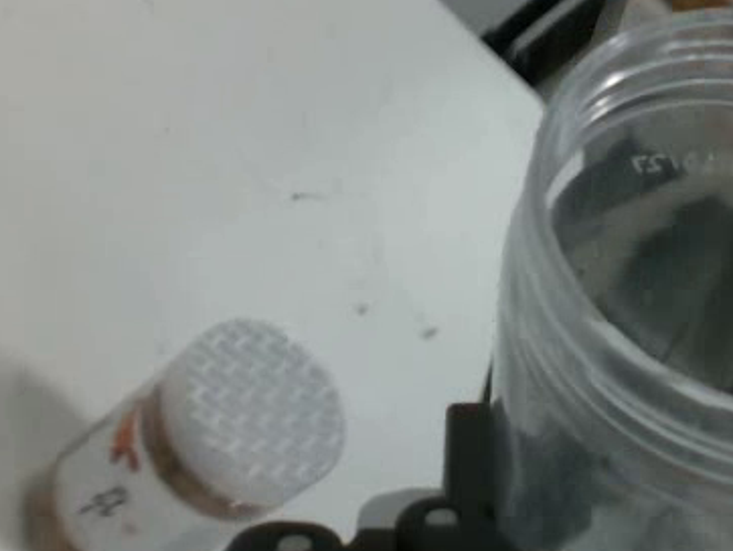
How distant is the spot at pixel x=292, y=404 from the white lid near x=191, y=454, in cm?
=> 4.2 centimetres
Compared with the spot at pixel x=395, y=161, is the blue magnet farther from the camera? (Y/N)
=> I'd need a view that shows the blue magnet, and this one doesn't.
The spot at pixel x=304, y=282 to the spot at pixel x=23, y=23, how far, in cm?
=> 18.0 centimetres
